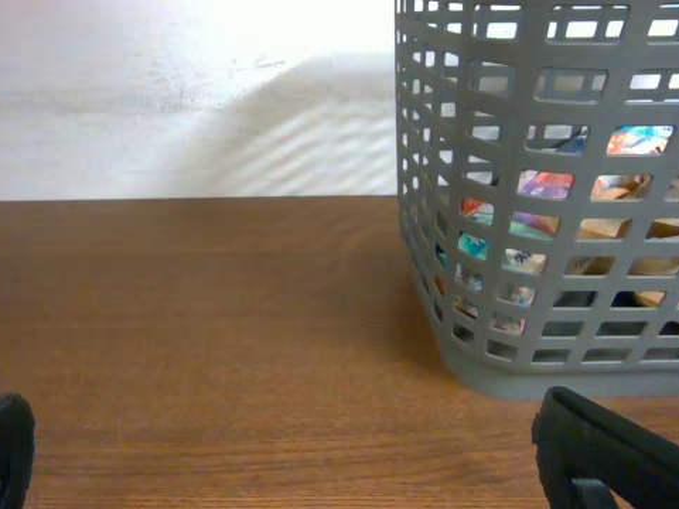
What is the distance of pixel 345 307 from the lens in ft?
1.344

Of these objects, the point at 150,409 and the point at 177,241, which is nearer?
the point at 150,409

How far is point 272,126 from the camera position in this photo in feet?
1.895

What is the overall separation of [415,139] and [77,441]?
1.000 feet

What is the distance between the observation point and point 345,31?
1.739 feet

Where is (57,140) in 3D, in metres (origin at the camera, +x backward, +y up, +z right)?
(-0.563, 0.147, -0.364)

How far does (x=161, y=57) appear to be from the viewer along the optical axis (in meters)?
0.526

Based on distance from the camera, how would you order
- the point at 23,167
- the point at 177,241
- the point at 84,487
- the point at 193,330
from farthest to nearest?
the point at 23,167 > the point at 177,241 > the point at 193,330 > the point at 84,487

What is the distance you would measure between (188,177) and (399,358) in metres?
0.394

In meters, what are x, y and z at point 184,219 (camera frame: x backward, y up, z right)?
(-0.554, 0.043, -0.191)

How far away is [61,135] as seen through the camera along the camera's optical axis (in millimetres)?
560

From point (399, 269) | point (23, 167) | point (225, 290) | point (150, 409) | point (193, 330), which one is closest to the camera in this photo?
point (150, 409)

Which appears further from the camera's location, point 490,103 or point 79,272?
point 79,272

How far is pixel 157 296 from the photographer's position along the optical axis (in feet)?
1.366

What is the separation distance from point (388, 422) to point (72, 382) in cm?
22.7

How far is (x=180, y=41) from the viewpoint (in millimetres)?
520

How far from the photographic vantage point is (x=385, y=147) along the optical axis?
60.2cm

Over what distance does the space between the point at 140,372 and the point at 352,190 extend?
384mm

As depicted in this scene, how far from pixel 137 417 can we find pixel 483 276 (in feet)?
0.779

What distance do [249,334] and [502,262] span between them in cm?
21.0

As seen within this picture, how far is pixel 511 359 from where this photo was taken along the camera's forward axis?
29.0 cm

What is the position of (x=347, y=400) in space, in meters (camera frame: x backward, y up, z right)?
(-0.317, -0.101, 0.005)
